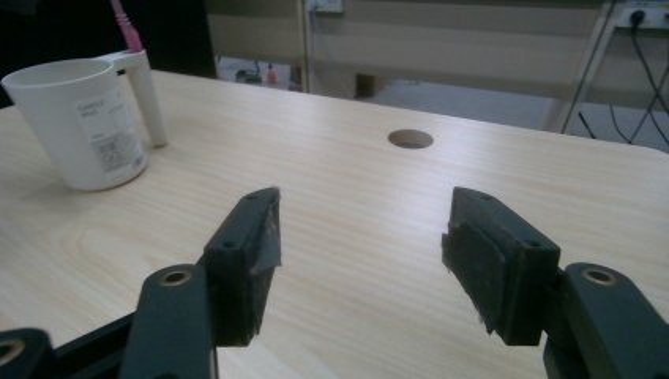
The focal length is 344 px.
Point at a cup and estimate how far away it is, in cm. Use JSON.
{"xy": [84, 118], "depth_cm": 26.9}
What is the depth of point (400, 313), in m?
0.196
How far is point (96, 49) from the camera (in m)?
1.046
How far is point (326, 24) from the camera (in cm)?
162.0
